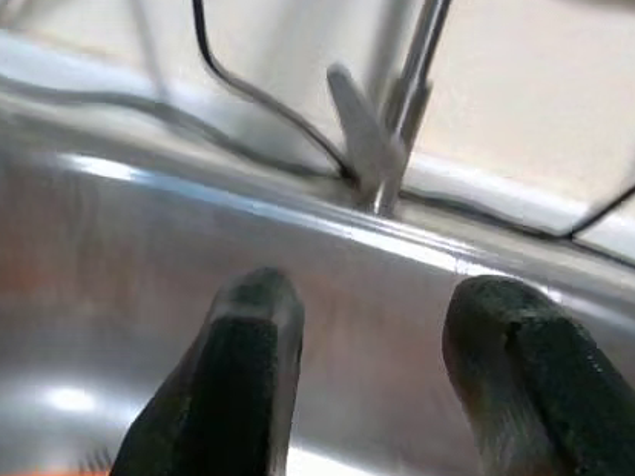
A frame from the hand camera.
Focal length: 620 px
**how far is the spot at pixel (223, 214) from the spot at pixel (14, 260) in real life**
11.9 cm

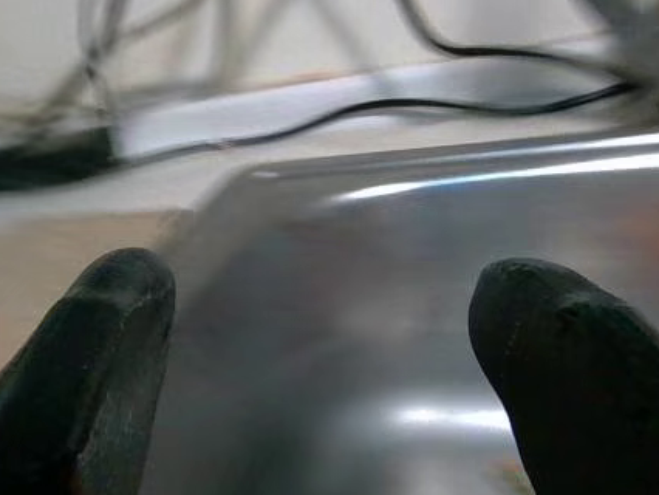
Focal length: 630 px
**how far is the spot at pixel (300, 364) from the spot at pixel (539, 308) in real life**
28.1 cm

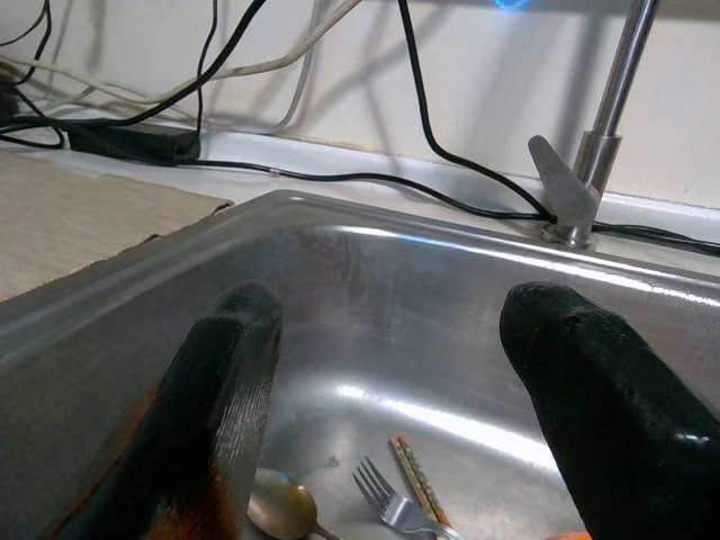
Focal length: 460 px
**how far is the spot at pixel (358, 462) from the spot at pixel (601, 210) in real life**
30.5 cm

